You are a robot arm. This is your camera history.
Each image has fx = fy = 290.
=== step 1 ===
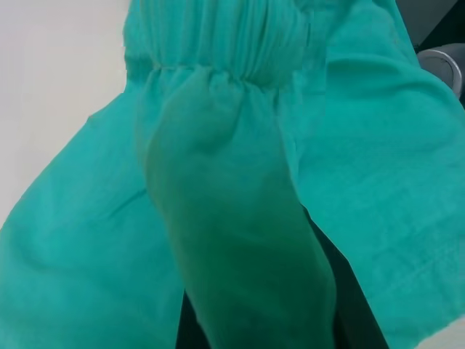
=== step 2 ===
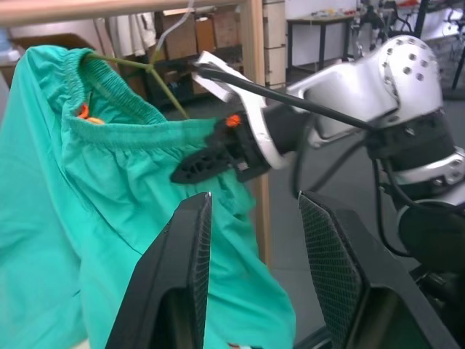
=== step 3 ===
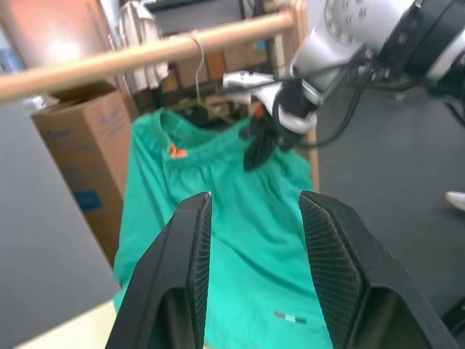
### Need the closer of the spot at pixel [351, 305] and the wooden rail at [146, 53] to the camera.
The spot at pixel [351, 305].

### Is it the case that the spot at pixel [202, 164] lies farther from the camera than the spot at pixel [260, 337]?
yes

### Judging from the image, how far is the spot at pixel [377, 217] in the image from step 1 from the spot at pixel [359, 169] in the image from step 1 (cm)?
Best guess: 2.0 centimeters.

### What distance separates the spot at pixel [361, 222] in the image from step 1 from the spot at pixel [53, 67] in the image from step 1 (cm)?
I'd say 25.3 centimeters.

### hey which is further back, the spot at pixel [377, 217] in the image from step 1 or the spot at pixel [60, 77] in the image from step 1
The spot at pixel [60, 77] in the image from step 1 sits farther back.

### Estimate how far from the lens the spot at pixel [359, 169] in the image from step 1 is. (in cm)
The camera is 11.3 centimeters from the spot at pixel [359, 169] in the image from step 1.

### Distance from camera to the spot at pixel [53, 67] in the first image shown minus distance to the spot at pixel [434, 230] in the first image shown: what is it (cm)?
by 12.0 centimeters

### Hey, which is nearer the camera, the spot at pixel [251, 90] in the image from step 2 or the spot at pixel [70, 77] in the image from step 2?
I'd say the spot at pixel [251, 90] in the image from step 2.

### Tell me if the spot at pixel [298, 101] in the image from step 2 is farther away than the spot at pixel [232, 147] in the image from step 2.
no

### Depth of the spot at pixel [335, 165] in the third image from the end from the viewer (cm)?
It's roughly 11.3 centimeters from the lens.

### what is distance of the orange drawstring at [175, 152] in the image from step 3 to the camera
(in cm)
Its depth is about 38.3 centimeters.

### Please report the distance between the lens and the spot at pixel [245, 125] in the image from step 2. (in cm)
Approximately 23.7 centimeters.

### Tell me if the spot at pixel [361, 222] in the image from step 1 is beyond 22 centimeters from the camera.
no

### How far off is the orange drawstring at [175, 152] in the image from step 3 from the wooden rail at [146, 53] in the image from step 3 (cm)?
About 12.5 centimeters, straight-line.

